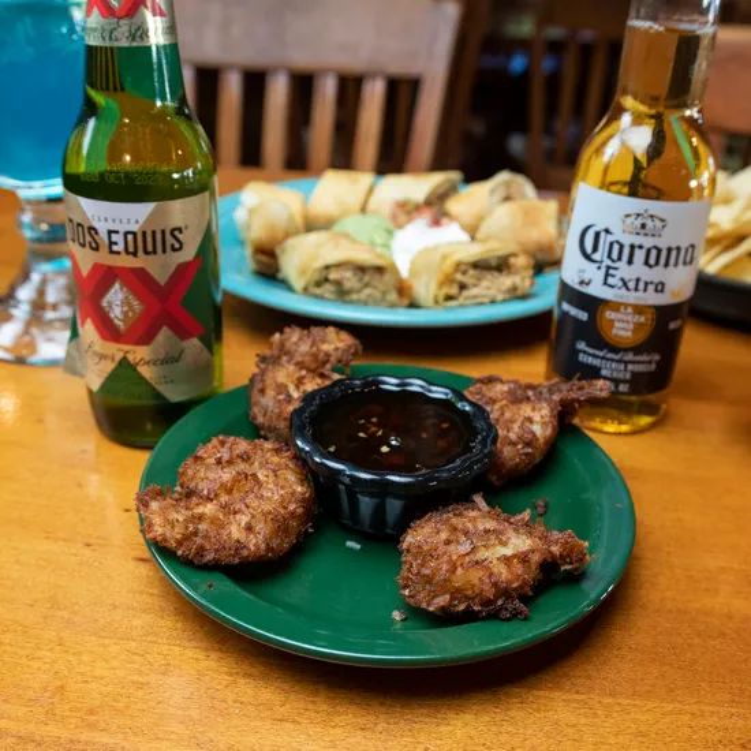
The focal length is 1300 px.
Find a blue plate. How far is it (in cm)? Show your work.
Pixel: (361, 314)
Edges: (221, 262), (549, 309)
Span in the image = √((549 - 221)² + (309 - 262)²) = 331 px
Real span ≈ 17.2 cm
Distance = focal length × real span / span in the image = 1300 × 17.2 / 331 = 67.6 cm
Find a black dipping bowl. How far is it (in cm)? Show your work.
Pixel: (389, 488)
Edges: (302, 458), (488, 463)
Span in the image = √((488 - 302)² + (463 - 458)²) = 186 px
Real span ≈ 7.1 cm
Distance = focal length × real span / span in the image = 1300 × 7.1 / 186 = 49.6 cm
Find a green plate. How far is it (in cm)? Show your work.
Pixel: (362, 570)
Edges: (161, 565), (628, 553)
Span in the image = √((628 - 161)² + (565 - 553)²) = 467 px
Real span ≈ 17.0 cm
Distance = focal length × real span / span in the image = 1300 × 17.0 / 467 = 47.3 cm
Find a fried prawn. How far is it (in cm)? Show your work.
Pixel: (481, 560)
Edges: (402, 568), (586, 550)
Span in the image = √((586 - 402)² + (568 - 550)²) = 185 px
Real span ≈ 6.6 cm
Distance = focal length × real span / span in the image = 1300 × 6.6 / 185 = 46.4 cm
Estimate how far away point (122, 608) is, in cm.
48.2
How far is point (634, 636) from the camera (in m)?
0.477
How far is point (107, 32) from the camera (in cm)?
52.0
